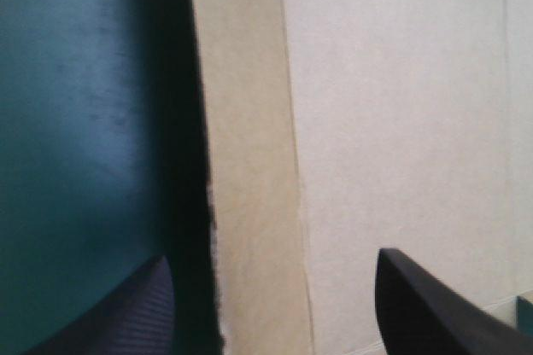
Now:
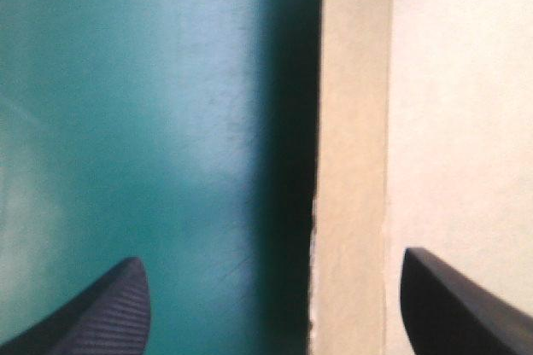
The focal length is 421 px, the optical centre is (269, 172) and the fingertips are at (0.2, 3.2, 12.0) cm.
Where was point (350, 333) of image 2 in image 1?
[273, 338]
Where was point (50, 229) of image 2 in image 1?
out of view
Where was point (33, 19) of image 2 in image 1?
out of view
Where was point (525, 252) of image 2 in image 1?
[446, 226]
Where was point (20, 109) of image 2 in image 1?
out of view
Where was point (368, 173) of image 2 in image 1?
[275, 152]
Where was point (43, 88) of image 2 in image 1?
out of view
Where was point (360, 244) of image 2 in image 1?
[274, 235]
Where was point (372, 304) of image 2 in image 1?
[296, 300]
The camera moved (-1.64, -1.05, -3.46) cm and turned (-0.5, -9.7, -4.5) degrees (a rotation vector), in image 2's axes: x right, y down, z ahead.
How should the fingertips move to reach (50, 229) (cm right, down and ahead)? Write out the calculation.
In image 1: out of view, so can't triangulate
Depth ≈ 22.0 cm
Right of the camera ≈ -11.3 cm
Down from the camera ≈ 2.9 cm
From the fingertips = (right, down, depth) − fingertips = (-11.3, 2.9, 22.0) − (0.2, 3.2, 12.0) = (-11.5, -0.3, 10.0) cm
Between the fingers? no
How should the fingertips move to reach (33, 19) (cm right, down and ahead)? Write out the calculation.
In image 1: out of view, so can't triangulate
Depth ≈ 21.4 cm
Right of the camera ≈ -11.8 cm
Down from the camera ≈ -7.7 cm
From the fingertips = (right, down, depth) − fingertips = (-11.8, -7.7, 21.4) − (0.2, 3.2, 12.0) = (-12.0, -10.9, 9.4) cm
Between the fingers? no
